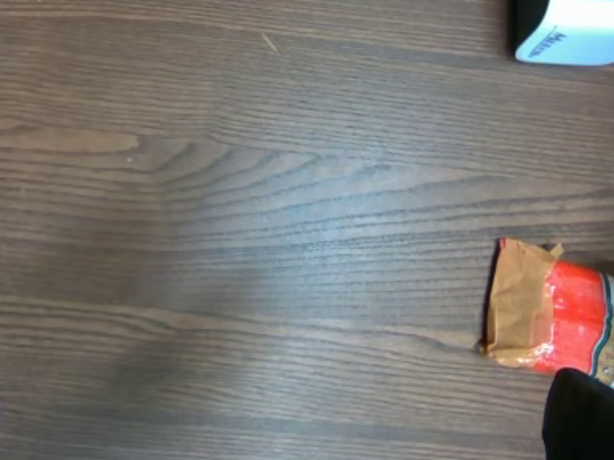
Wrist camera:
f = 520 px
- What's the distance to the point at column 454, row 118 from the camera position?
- Estimated at 41.0 centimeters.
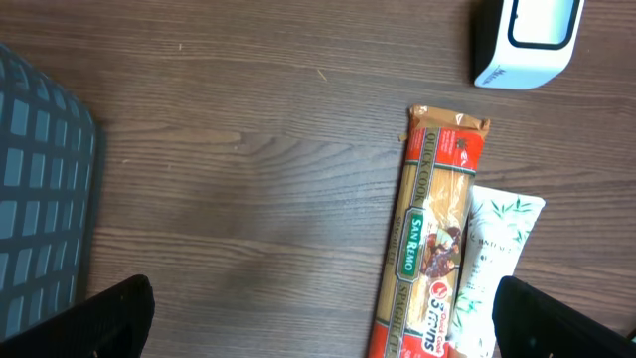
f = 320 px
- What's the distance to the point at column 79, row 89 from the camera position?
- Estimated at 37.4 centimeters.
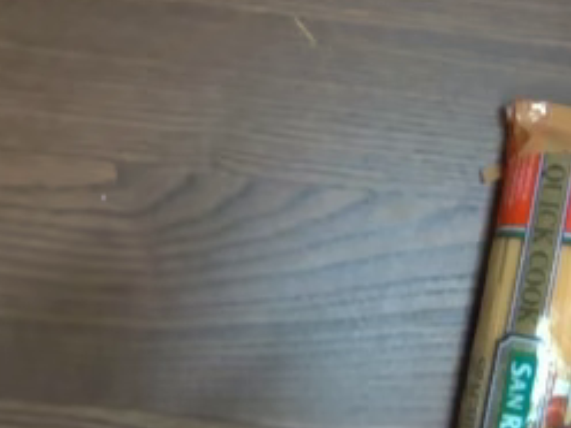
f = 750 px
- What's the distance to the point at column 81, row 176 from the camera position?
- Estimated at 38.6 centimeters.
